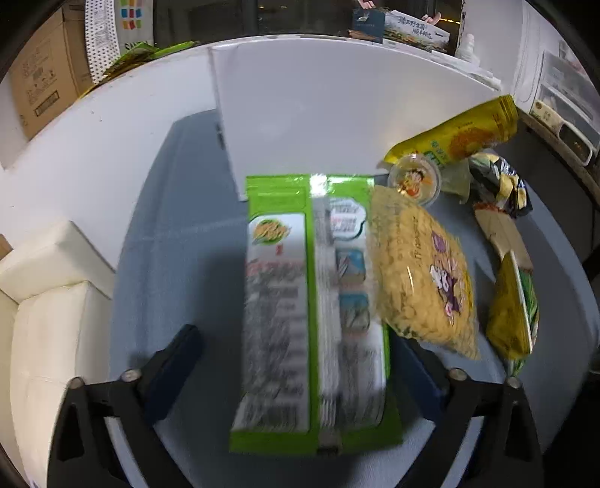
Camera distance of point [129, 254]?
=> 15.2 cm
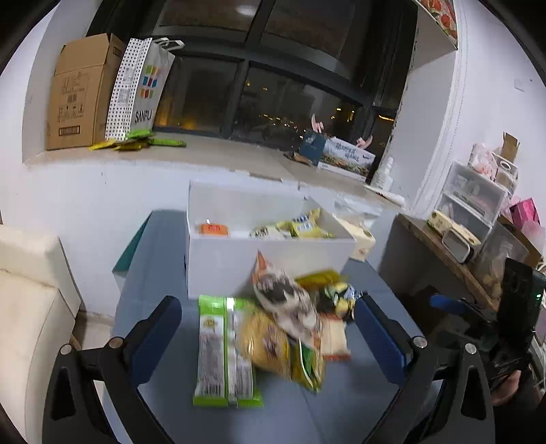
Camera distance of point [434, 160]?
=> 62.8 cm
